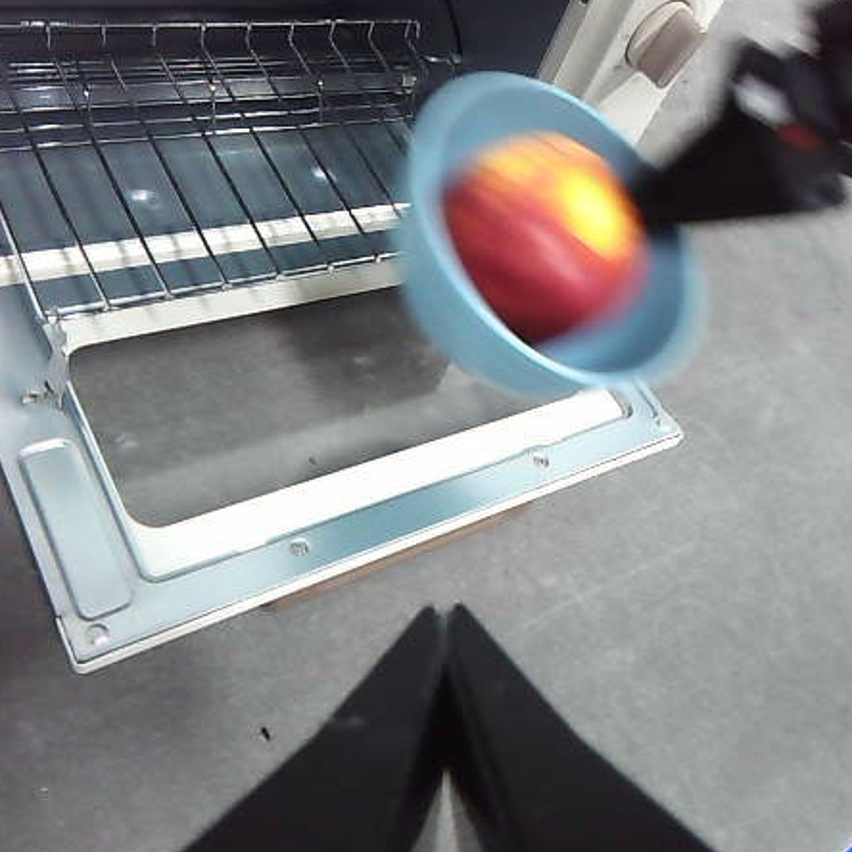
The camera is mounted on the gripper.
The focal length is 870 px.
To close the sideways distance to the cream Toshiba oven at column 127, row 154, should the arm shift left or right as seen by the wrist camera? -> Left.
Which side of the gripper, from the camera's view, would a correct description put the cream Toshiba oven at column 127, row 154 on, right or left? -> Left.
